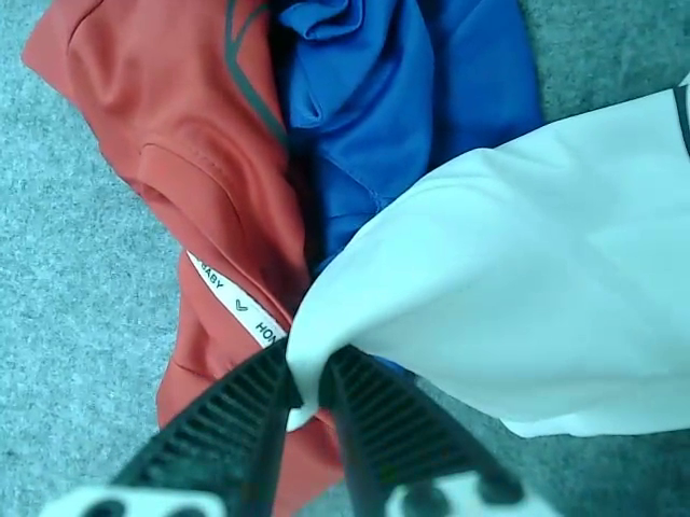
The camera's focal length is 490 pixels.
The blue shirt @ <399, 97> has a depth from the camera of 17.8 centimetres.
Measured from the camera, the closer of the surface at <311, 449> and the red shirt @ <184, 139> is the red shirt @ <184, 139>.
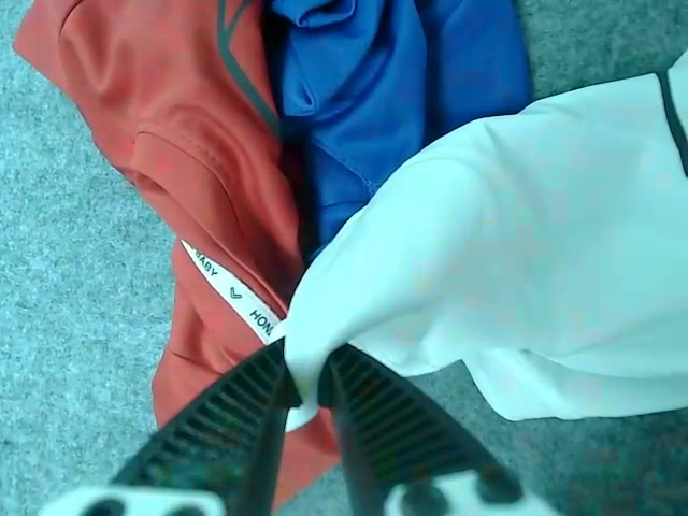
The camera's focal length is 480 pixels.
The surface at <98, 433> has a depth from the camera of 26.8 centimetres.
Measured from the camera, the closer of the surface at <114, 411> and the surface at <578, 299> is the surface at <578, 299>.
